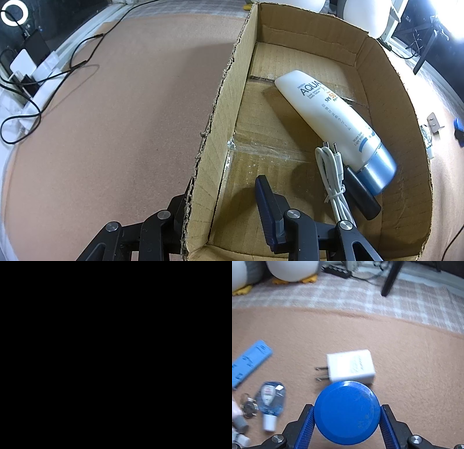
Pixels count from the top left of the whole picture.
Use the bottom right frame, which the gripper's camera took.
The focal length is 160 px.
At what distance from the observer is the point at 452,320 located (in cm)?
24.4

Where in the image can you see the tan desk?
[450,394]

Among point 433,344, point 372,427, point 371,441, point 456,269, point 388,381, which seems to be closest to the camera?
point 372,427

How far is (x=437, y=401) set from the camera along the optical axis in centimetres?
16.3

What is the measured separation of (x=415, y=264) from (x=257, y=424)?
438 millimetres

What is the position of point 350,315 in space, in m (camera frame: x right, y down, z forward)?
(0.004, -0.059, 0.239)

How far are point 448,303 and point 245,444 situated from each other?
1.326 ft

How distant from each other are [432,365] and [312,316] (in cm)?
18.8

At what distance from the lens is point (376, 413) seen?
9.9cm

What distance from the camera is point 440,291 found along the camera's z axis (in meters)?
0.293

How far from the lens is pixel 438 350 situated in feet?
0.668

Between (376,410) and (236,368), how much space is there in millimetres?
190

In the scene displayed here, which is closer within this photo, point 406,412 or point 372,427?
point 372,427

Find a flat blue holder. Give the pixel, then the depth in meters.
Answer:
[248, 363], 0.188 meters

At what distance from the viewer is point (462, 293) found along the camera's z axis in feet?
0.991

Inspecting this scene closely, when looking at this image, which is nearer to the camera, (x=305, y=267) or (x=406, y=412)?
(x=406, y=412)

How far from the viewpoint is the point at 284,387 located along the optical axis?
0.577 feet

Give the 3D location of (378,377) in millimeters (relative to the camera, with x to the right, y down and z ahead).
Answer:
(35, 25, 182)

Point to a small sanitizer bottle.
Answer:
(271, 402)

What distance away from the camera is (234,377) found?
17.4 centimetres

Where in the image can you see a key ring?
[249, 407]

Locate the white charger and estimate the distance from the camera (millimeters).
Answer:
(351, 366), 165 millimeters

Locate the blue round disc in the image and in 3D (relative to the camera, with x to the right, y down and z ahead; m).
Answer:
[347,413], at (0.000, 0.037, 0.098)
